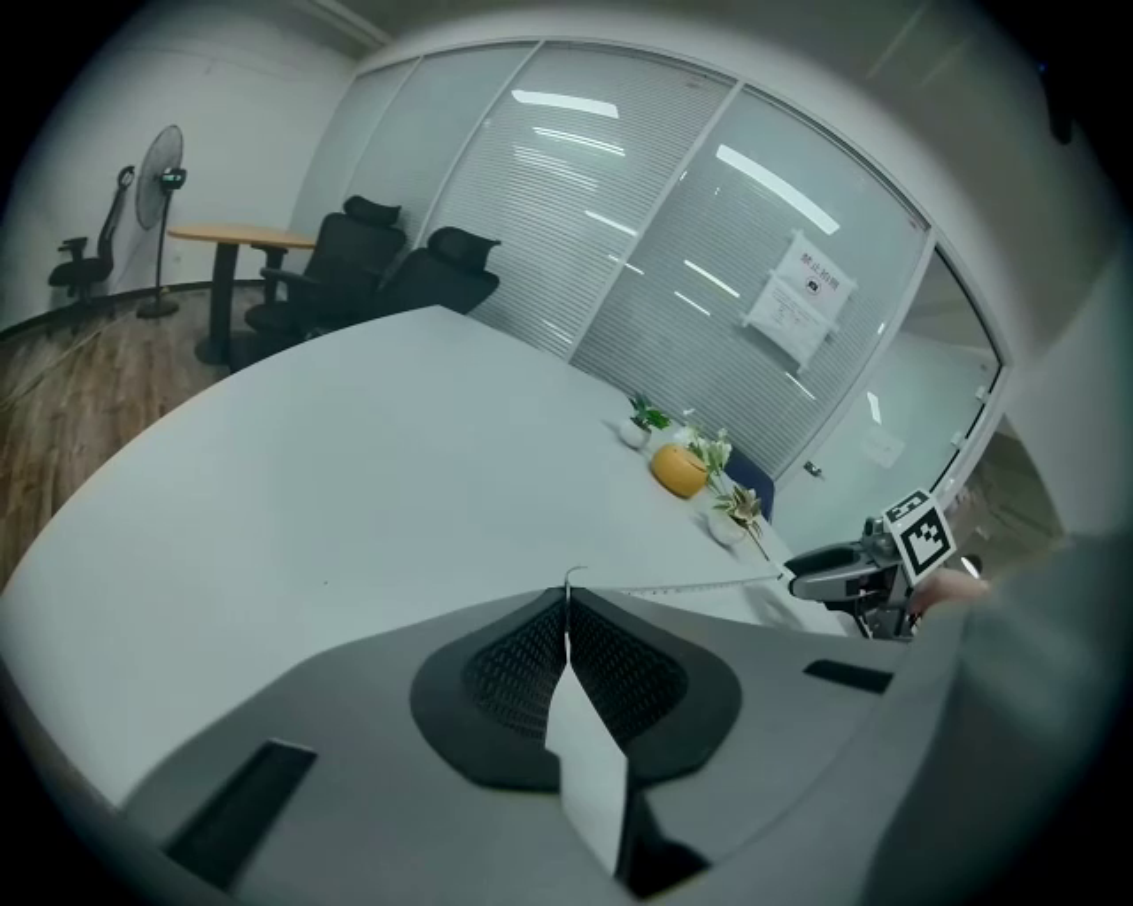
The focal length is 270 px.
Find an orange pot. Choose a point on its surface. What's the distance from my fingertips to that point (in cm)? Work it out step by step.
Where the fingertips would meet: at (583, 579), depth ≈ 11.0 cm
Orange pot: at (678, 468), depth ≈ 41.8 cm
Ahead = object depth − fingertip depth = 41.8 − 11.0 = 30.8 cm
Right of the fingertips ≈ 17.9 cm
Down from the fingertips ≈ -3.5 cm
Straight-line distance = √(ahead² + right² + down²) = √(30.8² + 17.9² + (-3.5)²) = 35.8 cm
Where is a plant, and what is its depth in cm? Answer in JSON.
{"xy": [647, 416], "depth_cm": 49.0}
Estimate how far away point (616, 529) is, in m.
0.278
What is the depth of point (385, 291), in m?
0.922
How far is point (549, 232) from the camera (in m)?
0.987
